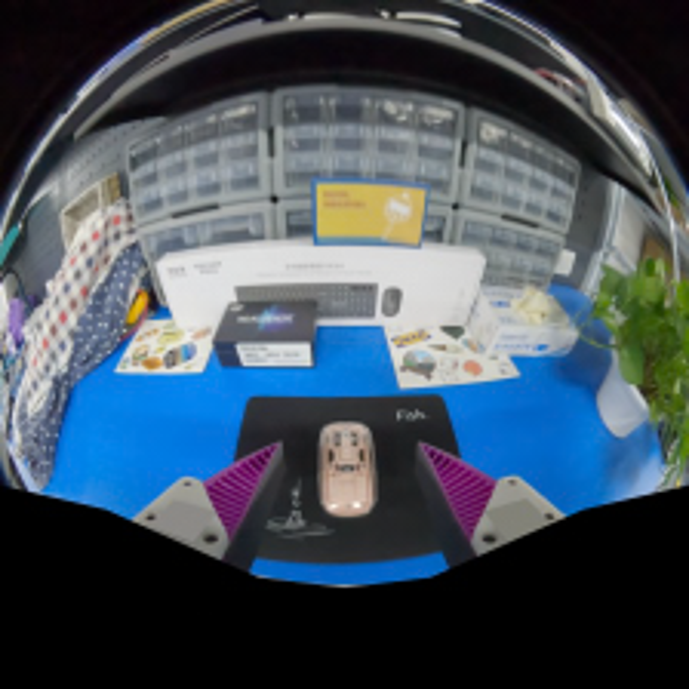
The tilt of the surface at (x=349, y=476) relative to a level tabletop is 4 degrees.
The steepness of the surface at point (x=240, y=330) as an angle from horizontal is 3 degrees.
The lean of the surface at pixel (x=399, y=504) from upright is 89 degrees.
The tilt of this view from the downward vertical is 47 degrees.
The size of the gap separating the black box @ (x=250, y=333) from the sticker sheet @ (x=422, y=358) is 11.5 cm.
